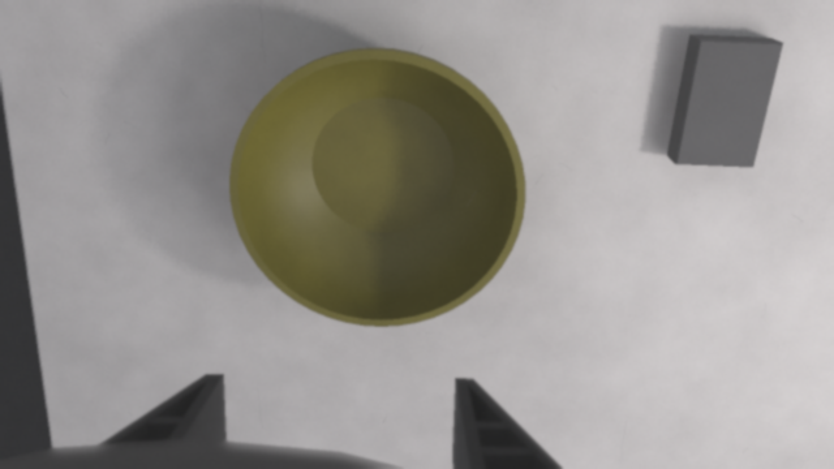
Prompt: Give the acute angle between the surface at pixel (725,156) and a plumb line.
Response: 90 deg

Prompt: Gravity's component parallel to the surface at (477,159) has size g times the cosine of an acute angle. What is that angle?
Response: 47 deg

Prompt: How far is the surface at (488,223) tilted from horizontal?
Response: 58 deg

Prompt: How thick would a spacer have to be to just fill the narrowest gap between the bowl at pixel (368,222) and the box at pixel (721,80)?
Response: 3.0 inches

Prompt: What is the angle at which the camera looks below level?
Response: 66 deg

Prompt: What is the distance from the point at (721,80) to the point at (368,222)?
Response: 6.8 inches

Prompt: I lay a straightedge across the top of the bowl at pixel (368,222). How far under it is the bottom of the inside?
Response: 1.6 inches

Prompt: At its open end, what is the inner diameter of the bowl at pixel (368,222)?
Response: 4.6 inches

